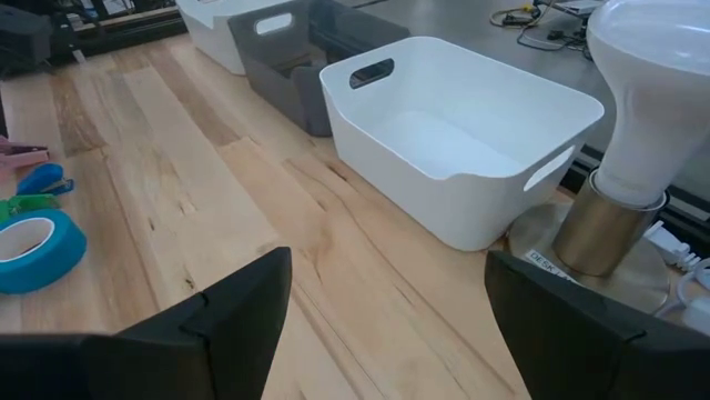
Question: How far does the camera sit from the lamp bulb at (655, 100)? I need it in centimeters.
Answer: 14.3 centimeters

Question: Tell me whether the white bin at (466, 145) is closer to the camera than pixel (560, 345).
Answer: no

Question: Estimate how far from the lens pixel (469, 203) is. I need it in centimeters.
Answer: 23.3 centimeters

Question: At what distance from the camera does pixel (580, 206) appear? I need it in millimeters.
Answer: 218 millimeters

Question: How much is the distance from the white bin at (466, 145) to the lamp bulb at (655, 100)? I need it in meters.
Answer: 0.220 meters

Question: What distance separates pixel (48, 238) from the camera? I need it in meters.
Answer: 0.262 meters

